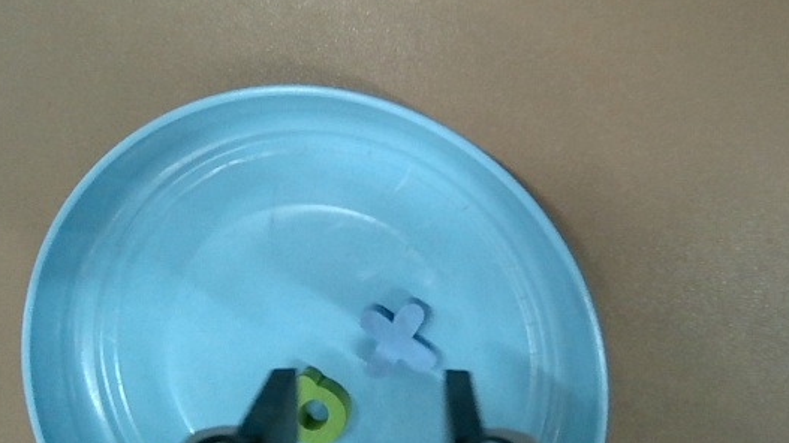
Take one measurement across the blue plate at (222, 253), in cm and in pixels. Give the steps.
Actual size: about 19.4 cm
Opposite edges: (26, 320), (596, 320)
Apparent size = 596 - 26 = 570 px
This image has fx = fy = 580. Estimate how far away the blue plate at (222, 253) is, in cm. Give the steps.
Depth = focal length * actual size / apparent size = 580 * 19.4 / 570 = 19.7 cm
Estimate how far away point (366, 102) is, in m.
0.180
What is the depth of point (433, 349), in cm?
20.7
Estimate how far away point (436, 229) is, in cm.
19.8
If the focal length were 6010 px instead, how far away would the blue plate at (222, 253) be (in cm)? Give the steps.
Depth = focal length * actual size / apparent size = 6010 * 19.4 / 570 = 204.6 cm
